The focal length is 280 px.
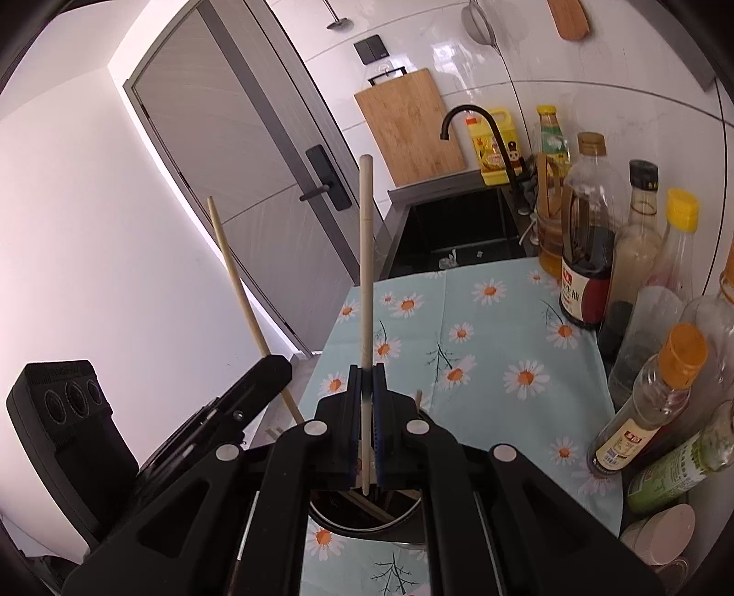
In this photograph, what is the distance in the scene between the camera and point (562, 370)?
288mm

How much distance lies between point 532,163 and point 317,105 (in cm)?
72.2

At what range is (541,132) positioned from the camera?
338mm

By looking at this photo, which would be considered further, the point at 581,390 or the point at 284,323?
the point at 284,323

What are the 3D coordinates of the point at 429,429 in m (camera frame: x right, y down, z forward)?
(0.019, 0.037, 0.076)

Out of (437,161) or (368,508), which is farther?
(437,161)

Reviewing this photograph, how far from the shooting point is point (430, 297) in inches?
20.01

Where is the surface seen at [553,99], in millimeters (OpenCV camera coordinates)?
(361, -390, 333)

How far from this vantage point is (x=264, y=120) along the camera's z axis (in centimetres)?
86.5

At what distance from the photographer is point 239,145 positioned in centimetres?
96.0

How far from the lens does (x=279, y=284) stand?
149.7 cm

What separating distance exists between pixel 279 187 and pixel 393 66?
2.217 feet

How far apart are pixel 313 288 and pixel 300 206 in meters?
0.465

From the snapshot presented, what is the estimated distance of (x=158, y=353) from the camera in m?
1.077

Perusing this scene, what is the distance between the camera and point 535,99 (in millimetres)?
435

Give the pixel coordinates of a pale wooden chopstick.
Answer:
(366,257)

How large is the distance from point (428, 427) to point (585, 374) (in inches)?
12.80

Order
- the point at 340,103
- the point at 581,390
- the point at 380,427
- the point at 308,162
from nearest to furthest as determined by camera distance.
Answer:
the point at 380,427
the point at 581,390
the point at 340,103
the point at 308,162
